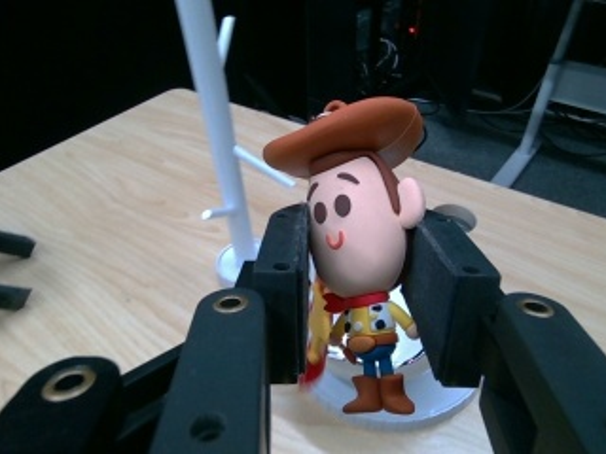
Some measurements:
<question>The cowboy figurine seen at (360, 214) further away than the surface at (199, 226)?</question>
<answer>No</answer>
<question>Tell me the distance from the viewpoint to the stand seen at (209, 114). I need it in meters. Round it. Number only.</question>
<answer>0.29</answer>
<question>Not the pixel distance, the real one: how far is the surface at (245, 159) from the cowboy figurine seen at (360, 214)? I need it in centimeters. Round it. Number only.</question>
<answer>24</answer>
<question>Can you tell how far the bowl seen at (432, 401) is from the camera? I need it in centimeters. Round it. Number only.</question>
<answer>28</answer>
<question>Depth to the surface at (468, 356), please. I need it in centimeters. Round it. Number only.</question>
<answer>8</answer>
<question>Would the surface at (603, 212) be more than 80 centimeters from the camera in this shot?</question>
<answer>Yes</answer>
